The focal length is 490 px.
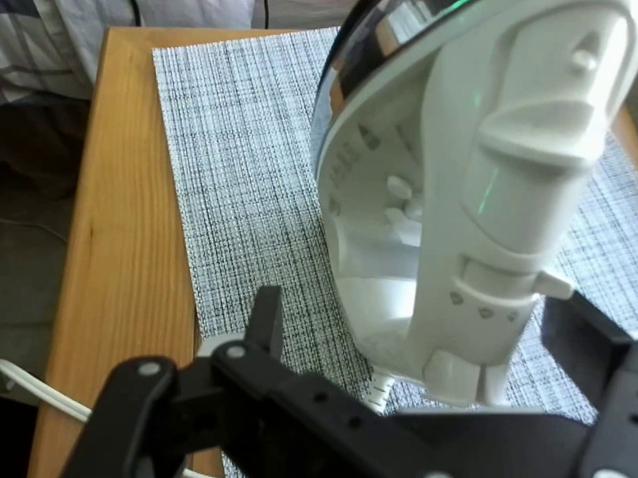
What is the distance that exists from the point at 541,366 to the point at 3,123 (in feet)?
2.78

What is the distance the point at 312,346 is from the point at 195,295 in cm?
7.7

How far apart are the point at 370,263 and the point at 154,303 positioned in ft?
0.44

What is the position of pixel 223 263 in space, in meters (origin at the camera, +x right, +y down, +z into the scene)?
(-0.059, 0.015, 0.302)

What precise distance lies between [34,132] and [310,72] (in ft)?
2.06

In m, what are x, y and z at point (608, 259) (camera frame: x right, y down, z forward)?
(0.199, 0.014, 0.334)

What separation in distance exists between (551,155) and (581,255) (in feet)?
0.85

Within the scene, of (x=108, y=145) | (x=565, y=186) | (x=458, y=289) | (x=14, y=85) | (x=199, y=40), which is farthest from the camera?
(x=14, y=85)

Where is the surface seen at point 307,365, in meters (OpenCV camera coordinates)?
(-0.007, 0.073, 0.281)

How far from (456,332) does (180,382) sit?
0.290 ft

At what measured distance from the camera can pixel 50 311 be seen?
0.87 metres

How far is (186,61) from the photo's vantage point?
0.36m

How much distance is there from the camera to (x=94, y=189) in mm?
315

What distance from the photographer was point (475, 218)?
13.1 cm

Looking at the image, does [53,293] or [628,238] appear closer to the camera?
[628,238]

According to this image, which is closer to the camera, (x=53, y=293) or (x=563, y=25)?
(x=563, y=25)

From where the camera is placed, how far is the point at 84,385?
269 mm

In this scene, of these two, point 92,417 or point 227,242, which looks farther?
point 227,242

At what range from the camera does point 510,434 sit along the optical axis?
0.293 ft

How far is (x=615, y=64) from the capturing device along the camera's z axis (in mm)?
105

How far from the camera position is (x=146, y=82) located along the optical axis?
0.35 meters

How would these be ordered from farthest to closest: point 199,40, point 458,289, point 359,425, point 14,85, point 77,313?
point 14,85
point 199,40
point 77,313
point 458,289
point 359,425

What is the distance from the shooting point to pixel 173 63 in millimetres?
360
